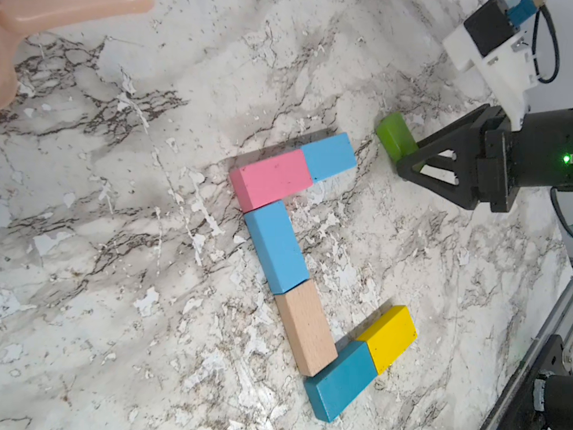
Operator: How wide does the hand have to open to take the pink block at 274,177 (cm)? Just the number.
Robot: 2.9
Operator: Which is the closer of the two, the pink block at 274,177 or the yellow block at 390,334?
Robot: pink block
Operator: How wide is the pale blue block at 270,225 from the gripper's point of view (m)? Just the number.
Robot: 0.031
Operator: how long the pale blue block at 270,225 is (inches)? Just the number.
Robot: 2.3
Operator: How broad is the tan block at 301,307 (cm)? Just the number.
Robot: 3.2
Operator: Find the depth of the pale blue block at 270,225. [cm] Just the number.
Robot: 27.5
